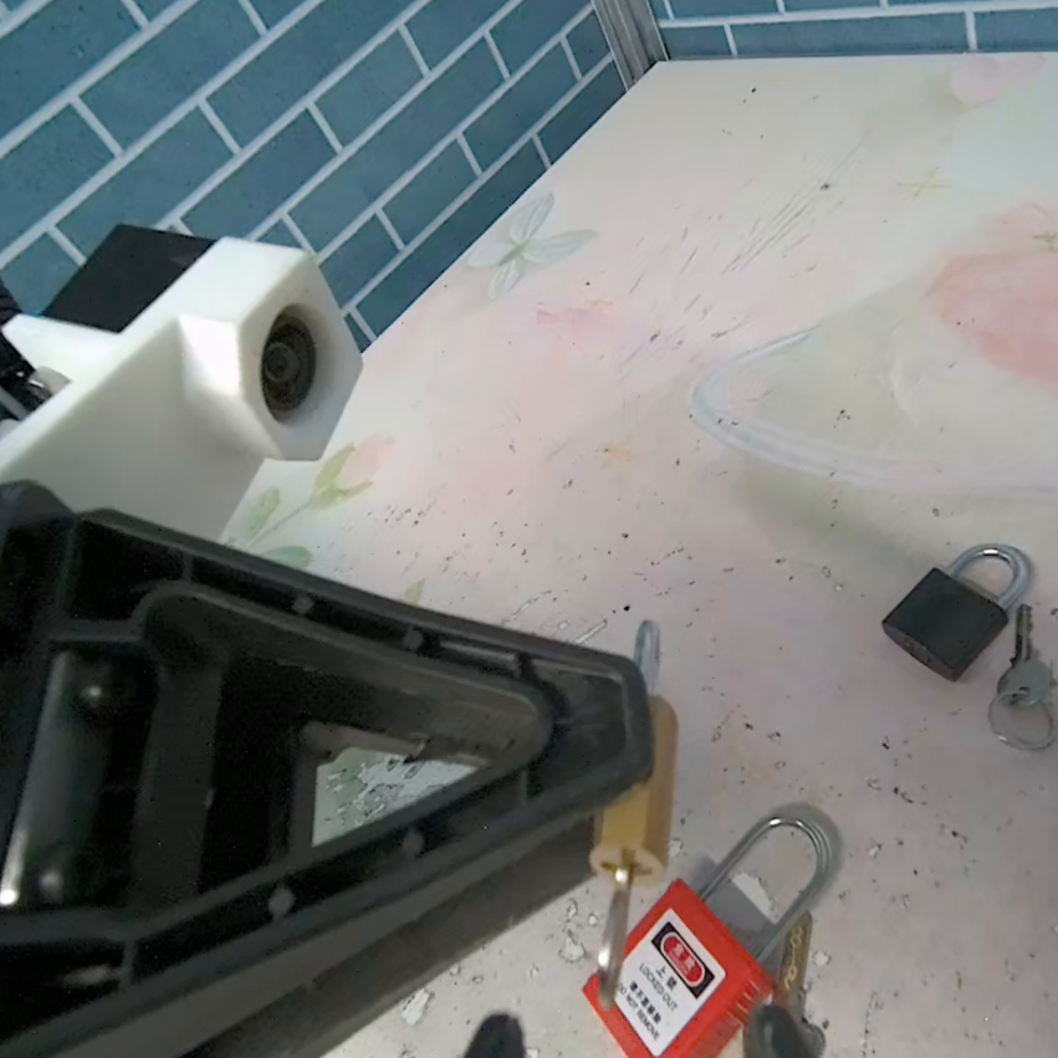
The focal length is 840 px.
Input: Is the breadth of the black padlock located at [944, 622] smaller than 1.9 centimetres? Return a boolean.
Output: False
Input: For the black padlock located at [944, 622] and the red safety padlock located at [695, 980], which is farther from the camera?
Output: The farther one is the black padlock.
